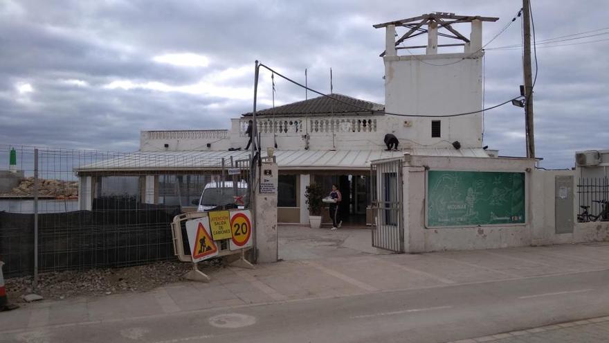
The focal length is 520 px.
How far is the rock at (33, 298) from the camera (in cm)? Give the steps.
Edges: (22, 299), (42, 296)
True span ~ 32.0 cm
Span in the image = sqrt((42 - 22)**2 + (299 - 296)**2) = 20 px
Distance from the camera = focal length * true span / span in the image = 520 * 32.0 / 20 = 832.0 cm
